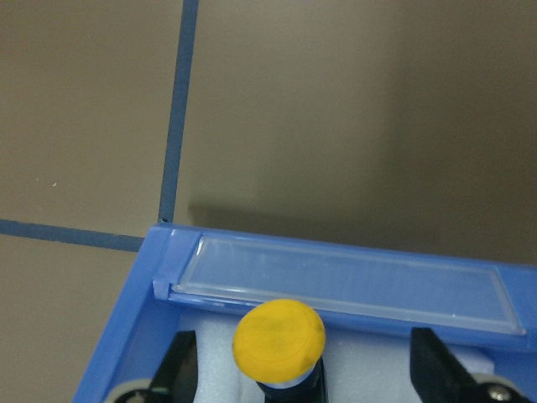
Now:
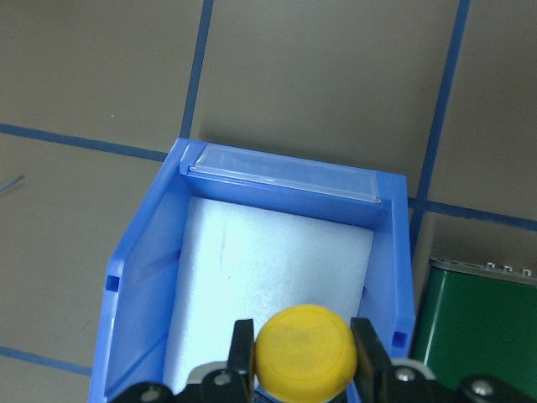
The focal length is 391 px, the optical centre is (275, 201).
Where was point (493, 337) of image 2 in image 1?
out of view
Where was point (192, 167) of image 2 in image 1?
[176, 286]
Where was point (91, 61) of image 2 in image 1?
[18, 105]
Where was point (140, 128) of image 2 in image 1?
[97, 202]
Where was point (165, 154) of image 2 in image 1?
[138, 241]
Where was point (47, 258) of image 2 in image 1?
out of view
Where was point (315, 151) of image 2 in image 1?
[373, 222]
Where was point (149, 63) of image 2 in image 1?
[105, 101]
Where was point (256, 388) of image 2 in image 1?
out of view
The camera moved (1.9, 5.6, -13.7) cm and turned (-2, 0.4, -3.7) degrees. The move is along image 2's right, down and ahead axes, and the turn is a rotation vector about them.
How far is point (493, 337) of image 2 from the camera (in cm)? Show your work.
Match in image 1: out of view, so can't triangulate
Depth by eye ≈ 31.9 cm
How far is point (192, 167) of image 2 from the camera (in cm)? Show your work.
Match in image 1: (176, 286)
Lens distortion: small
Without the rotation = (176, 286) rotated by (2, -0.4, 3.7) degrees = (169, 265)
Parallax in y = 265 - 167 = 98 px
Pixels from centre = 265 - 201 = 64 px
Depth = (focal length × move down - pixels from centre × move ahead) / parallax = (391 × 5.6 - 64 × (-13.7)) / 98 = (2189.6 - (-876.8)) / 98 = 3066.4 / 98 = 31.3 cm
